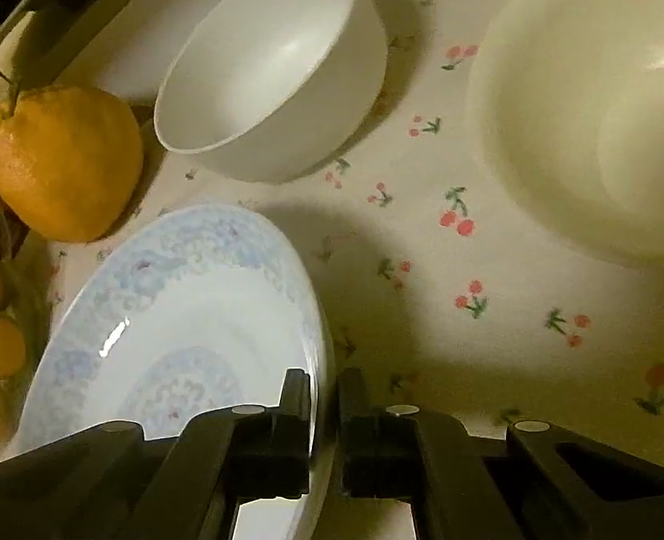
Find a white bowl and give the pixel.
[273, 71]

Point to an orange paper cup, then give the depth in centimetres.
Orange paper cup not found

